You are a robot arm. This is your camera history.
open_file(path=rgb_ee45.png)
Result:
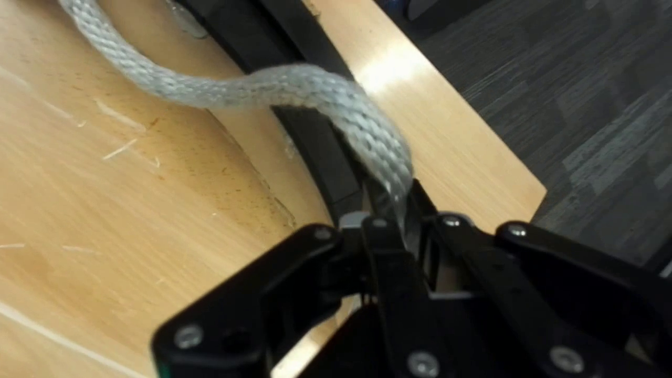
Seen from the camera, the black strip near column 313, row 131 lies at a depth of 29.0 cm.
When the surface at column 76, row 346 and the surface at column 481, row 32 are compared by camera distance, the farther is the surface at column 481, row 32.
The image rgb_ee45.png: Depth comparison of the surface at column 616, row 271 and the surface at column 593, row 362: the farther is the surface at column 616, row 271.
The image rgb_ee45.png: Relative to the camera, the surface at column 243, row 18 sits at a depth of 26.3 cm.
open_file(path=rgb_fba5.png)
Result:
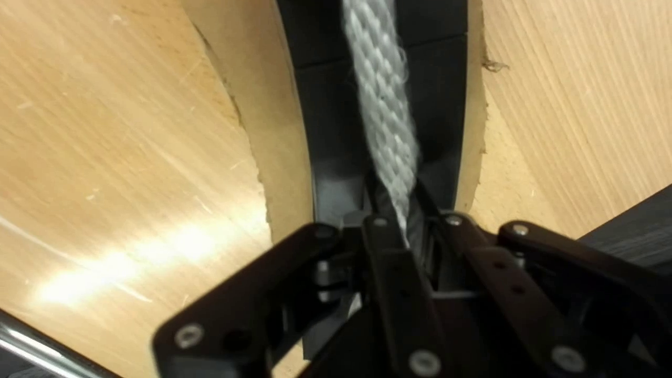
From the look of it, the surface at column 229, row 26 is 14.3 cm from the camera.
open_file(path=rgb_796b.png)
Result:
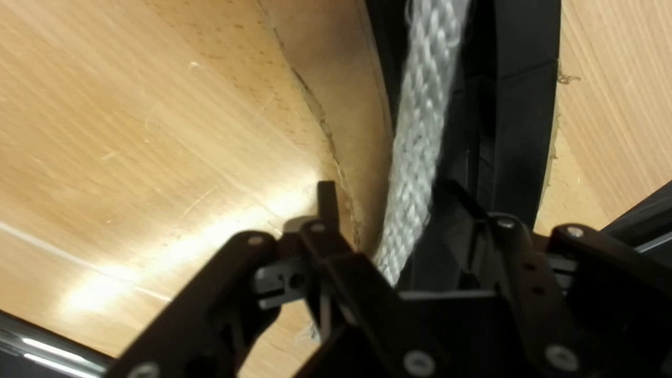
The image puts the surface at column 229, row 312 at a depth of 9.0 cm.
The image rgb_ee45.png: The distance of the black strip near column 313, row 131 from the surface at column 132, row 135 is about 14.5 cm.
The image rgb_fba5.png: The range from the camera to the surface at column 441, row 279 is 12.3 cm.
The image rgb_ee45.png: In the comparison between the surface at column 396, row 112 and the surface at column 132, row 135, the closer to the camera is the surface at column 132, row 135.
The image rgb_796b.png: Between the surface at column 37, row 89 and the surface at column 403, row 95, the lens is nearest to the surface at column 403, row 95.
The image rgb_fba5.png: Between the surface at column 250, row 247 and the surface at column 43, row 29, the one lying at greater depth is the surface at column 250, row 247.
